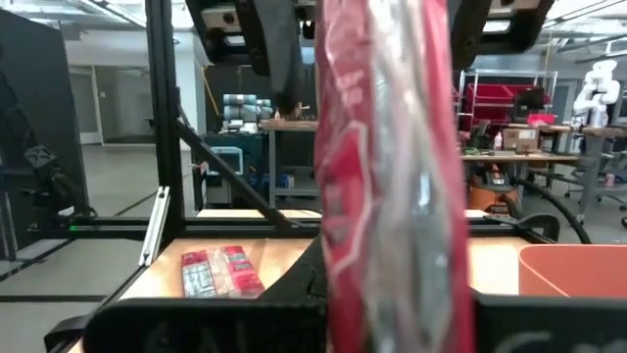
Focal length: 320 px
How far apart are point (x=495, y=266) and point (x=508, y=185) in real space, point to point? (in meters) About 2.72 m.
Can you tell how far point (x=66, y=18) is from the camera? (in meters) About 3.88 m.
Work out how far point (x=508, y=185) is from the camera's viewpoint. (in meters) About 2.84 m.
